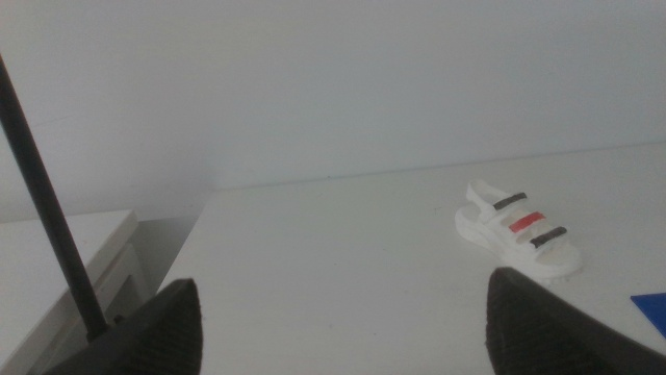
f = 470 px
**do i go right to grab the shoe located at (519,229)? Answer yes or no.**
Yes

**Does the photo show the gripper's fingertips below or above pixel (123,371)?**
In the photo, the gripper's fingertips are above pixel (123,371).

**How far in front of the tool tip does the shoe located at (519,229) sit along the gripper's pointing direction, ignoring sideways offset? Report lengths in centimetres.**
Roughly 27.1 cm ahead of the tips.

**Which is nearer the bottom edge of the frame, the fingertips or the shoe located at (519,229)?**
The fingertips are nearer the bottom of the frame than the shoe located at (519,229).

